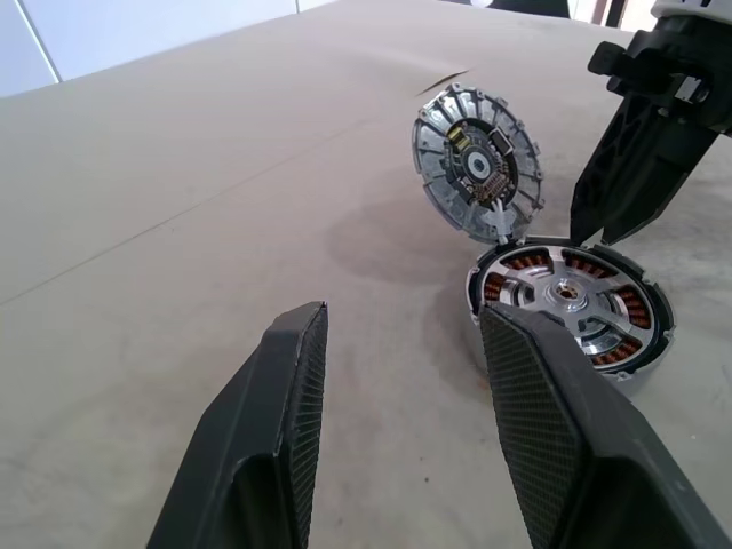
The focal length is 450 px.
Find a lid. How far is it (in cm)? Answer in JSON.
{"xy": [476, 162], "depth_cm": 22.6}
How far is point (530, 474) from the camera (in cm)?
7.6
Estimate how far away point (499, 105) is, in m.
0.222
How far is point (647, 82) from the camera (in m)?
0.188
